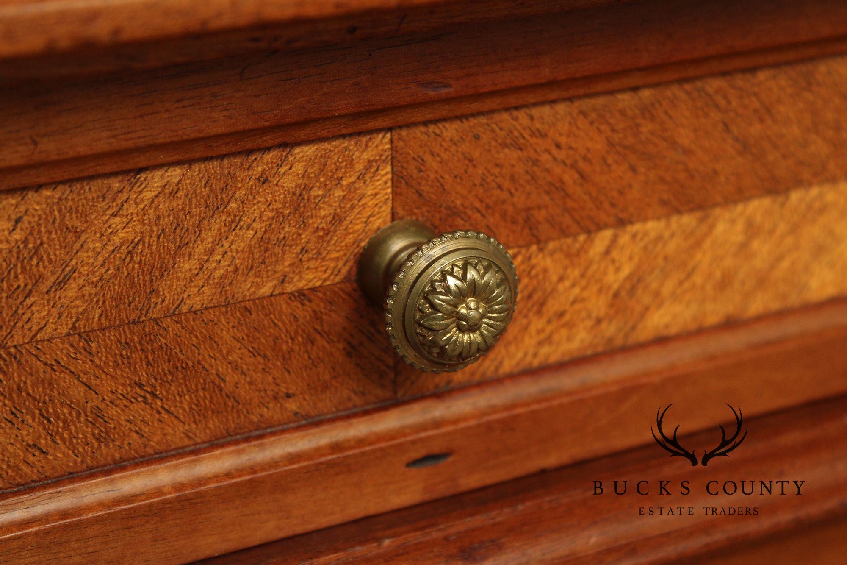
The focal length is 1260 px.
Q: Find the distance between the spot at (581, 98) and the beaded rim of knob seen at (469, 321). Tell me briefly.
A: The distance is about 48 millimeters.
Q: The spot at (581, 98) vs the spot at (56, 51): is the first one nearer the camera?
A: no
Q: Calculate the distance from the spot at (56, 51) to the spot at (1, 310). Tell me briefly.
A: About 46 millimeters apart.
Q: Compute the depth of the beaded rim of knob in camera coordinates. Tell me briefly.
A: 208 millimeters or so.
